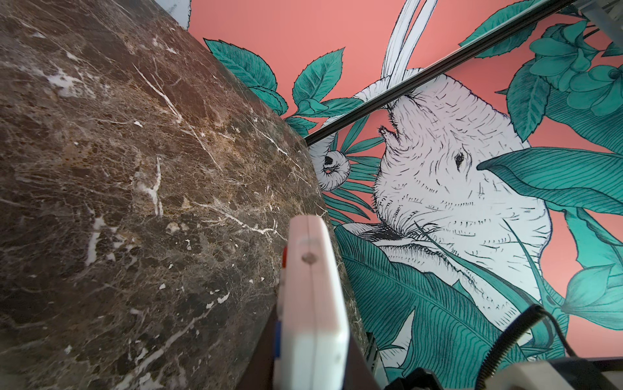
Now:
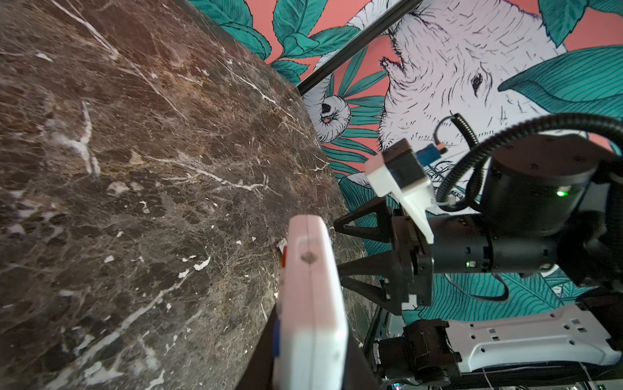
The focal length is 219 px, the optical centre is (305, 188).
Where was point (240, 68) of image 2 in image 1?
[263, 124]
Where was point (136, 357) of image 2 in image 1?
[172, 373]
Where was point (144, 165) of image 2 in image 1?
[190, 209]
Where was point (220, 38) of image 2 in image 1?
[250, 100]
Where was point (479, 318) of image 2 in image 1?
[461, 383]
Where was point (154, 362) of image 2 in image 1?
[184, 381]
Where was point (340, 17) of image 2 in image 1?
[348, 91]
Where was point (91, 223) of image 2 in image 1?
[154, 255]
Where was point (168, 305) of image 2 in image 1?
[197, 332]
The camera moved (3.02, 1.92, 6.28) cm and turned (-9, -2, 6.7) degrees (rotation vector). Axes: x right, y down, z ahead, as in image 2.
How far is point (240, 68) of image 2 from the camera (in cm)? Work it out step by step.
Match in image 1: (263, 124)
Lens distortion: small, but non-square pixels can throw off triangulation
Estimated depth: about 49.2 cm
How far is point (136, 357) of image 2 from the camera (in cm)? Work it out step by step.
Match in image 1: (172, 373)
Lens distortion: small, but non-square pixels can throw off triangulation
Estimated depth: about 16.2 cm
